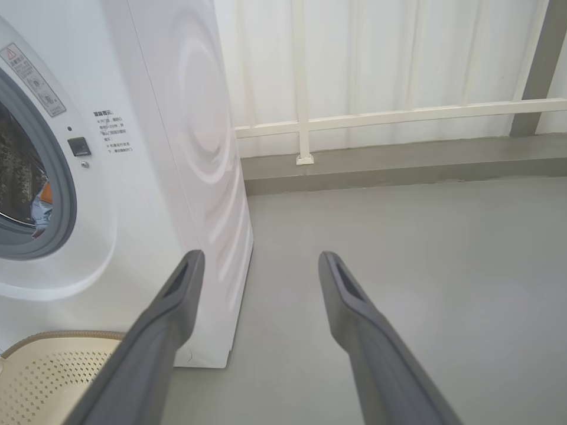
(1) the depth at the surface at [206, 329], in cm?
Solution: 45.2
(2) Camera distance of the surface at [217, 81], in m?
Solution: 0.554
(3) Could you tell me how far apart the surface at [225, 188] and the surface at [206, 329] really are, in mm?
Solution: 281
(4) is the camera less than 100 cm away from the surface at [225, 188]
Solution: yes
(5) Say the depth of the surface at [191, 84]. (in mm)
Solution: 424
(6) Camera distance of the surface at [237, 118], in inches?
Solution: 47.6
